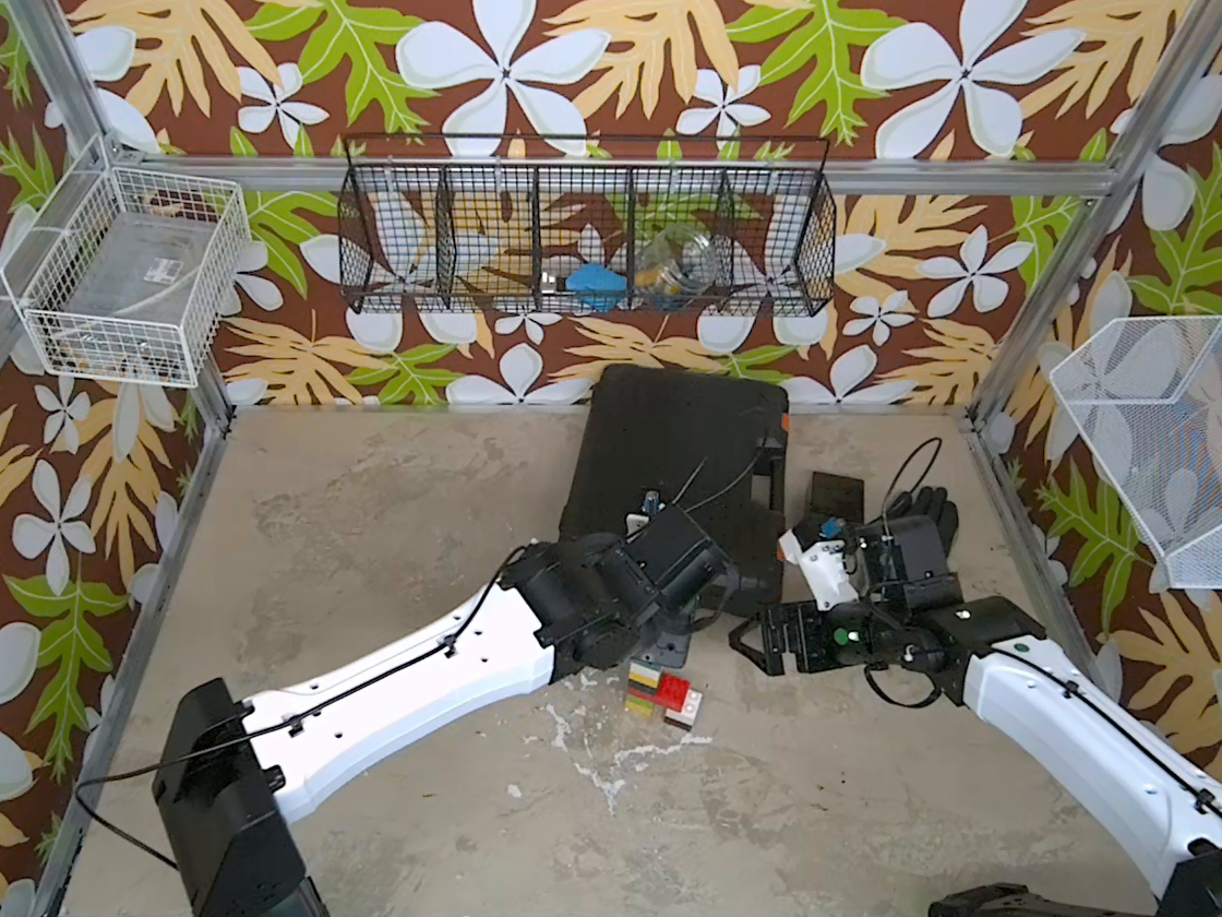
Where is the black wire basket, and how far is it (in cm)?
(492, 223), 97.5 cm
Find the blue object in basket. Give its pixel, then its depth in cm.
(592, 282), 95.9 cm
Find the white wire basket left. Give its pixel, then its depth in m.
(119, 272), 0.869 m
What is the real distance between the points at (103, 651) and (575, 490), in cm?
61.4
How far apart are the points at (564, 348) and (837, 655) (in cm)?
62.6
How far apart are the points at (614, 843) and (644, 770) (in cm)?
8.4
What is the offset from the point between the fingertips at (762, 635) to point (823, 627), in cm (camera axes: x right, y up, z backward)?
3.2, 2.6, 10.0
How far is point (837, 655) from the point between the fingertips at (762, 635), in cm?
11.5
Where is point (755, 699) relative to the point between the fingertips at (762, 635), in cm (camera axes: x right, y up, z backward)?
1.6, -9.1, -9.3
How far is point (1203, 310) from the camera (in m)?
0.839
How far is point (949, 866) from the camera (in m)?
0.824
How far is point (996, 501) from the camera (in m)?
1.159
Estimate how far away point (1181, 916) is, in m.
0.419
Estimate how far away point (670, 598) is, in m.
0.574
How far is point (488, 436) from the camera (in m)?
1.200
